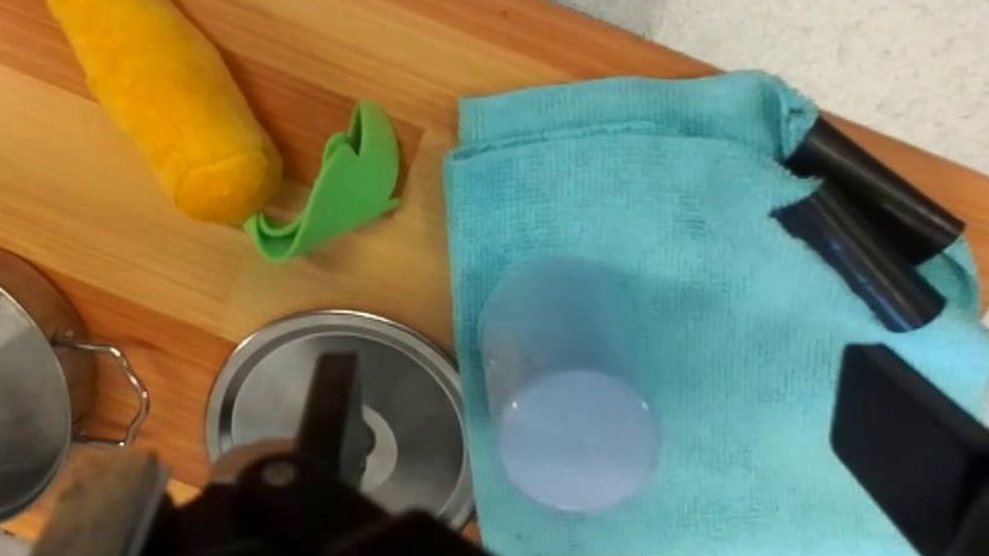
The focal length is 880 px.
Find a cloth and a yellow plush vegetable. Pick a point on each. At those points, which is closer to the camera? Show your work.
Cloth: pixel (742, 449), depth ≈ 26.3 cm
Yellow plush vegetable: pixel (149, 66), depth ≈ 23.3 cm
Compare the depths: 23.3 < 26.3
Closer: yellow plush vegetable
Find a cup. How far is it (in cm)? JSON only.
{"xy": [581, 439], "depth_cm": 20.4}
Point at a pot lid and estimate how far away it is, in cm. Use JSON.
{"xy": [285, 367], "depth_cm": 29.6}
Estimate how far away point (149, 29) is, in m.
0.234
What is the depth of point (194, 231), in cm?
28.5
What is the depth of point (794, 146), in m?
0.243
